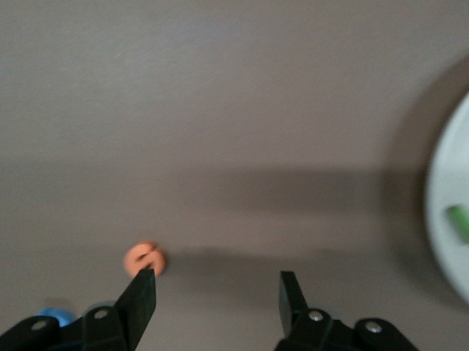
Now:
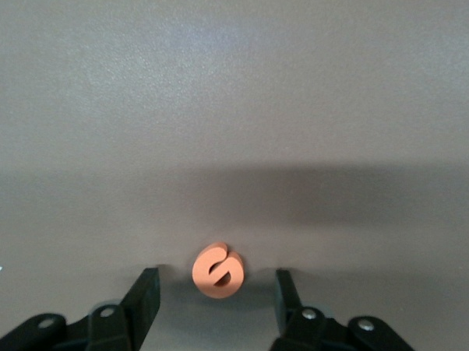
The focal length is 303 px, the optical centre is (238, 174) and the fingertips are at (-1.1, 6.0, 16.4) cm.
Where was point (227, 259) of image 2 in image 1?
[151, 252]
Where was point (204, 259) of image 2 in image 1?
[133, 251]
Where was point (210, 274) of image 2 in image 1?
[138, 262]
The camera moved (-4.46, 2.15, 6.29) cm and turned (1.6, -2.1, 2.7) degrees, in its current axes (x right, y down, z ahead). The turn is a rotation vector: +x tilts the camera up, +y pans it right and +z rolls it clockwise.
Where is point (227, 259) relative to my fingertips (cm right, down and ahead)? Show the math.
In image 1: (151, 252)
Lens distortion: small
Without the rotation = (151, 252) rotated by (-1.6, 2.1, -2.7) degrees = (166, 264)
Shift in x = 166 - 227 = -61 px
Pixels from centre = 166 - 238 = -72 px
Depth = (focal length * move right - pixels from centre * move ahead) / shift = (303 * (-4.46) - (-72) * 6.29) / (-61) = (-1351.38 - (-452.88)) / (-61) = -898.5 / (-61) = 14.7 cm
Right of the camera = (x - centre x) * depth / focal length = (227 - 238) * 14.7 / 303 = -0.5 cm
Down from the camera = (y - centre y) * depth / focal length = (259 - 174) * 14.7 / 303 = 4.1 cm
From the fingertips = (right, down, depth) - fingertips = (-0.5, 4.1, 14.7) - (-1.1, 6.0, 16.4) = (0.6, -1.9, -1.7) cm
Between the fingers? no
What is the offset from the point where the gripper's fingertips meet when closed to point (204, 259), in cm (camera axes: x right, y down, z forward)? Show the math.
In image 1: (133, 251)
Lens distortion: small
Without the rotation = (133, 251) rotated by (-1.6, 2.1, -2.7) degrees = (148, 264)
Shift in x = 148 - 204 = -56 px
Pixels from centre = 148 - 238 = -90 px
Depth = (focal length * move right - pixels from centre * move ahead) / shift = (303 * (-4.46) - (-90) * 6.29) / (-56) = (-1351.38 - (-566.1)) / (-56) = -785.28 / (-56) = 14.0 cm
Right of the camera = (x - centre x) * depth / focal length = (204 - 238) * 14.0 / 303 = -1.6 cm
Down from the camera = (y - centre y) * depth / focal length = (259 - 174) * 14.0 / 303 = 3.9 cm
From the fingertips = (right, down, depth) - fingertips = (-1.6, 3.9, 14.0) - (-1.1, 6.0, 16.4) = (-0.5, -2.1, -2.4) cm
Between the fingers? no
